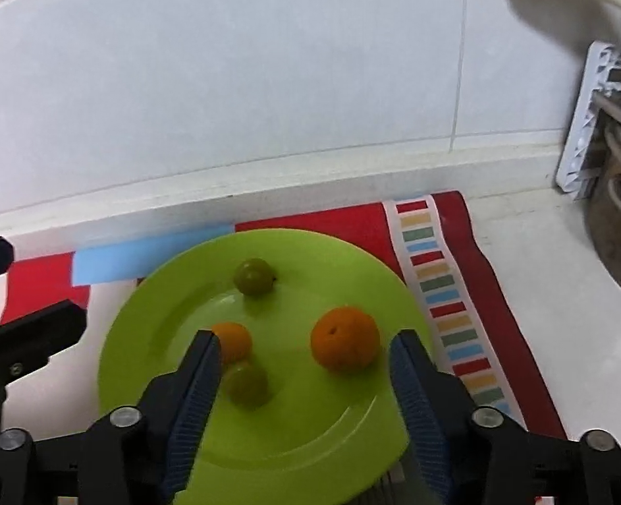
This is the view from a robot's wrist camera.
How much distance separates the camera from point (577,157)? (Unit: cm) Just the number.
32.2
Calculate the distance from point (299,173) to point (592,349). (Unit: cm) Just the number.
27.7
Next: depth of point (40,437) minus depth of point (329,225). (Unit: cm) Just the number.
-10.9
